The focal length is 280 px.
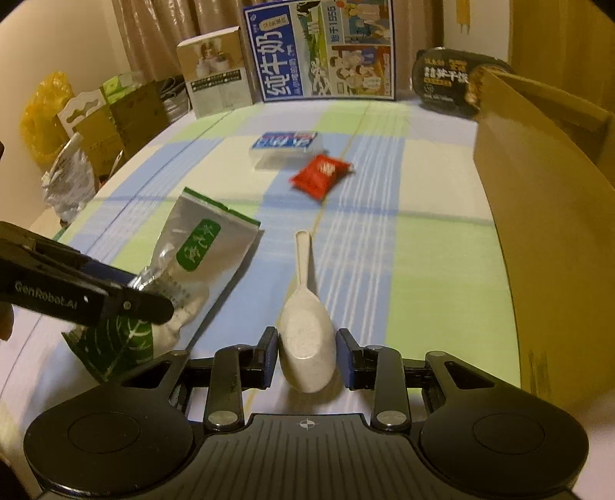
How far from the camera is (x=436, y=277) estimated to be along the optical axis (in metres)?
0.208

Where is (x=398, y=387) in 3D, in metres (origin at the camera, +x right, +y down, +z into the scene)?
(0.025, 0.032, 0.070)

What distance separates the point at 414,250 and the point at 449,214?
0.217 ft

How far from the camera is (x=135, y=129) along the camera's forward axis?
0.957 meters

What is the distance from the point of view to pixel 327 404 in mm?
157

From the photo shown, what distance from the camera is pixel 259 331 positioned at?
0.197m

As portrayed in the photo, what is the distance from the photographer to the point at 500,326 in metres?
0.170

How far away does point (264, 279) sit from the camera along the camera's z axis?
0.229 metres

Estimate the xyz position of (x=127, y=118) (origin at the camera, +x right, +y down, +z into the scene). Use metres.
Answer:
(-0.724, -0.599, 0.893)

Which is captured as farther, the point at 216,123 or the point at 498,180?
the point at 216,123

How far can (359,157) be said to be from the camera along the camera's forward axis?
335 millimetres

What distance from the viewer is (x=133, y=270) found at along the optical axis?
258mm

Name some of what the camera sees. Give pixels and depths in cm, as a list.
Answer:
- red packet (321, 177): 28.7 cm
- cardboard box (546, 231): 12.9 cm
- pale spoon (306, 327): 13.6 cm
- blue-topped box (286, 148): 31.3 cm
- checked counter (423, 269): 21.4 cm

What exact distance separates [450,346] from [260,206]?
0.730 feet

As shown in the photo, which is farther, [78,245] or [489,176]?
[78,245]

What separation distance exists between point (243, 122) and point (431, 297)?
44.5cm

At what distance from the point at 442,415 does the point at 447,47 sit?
4.449 ft

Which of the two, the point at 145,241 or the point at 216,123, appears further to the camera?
the point at 216,123
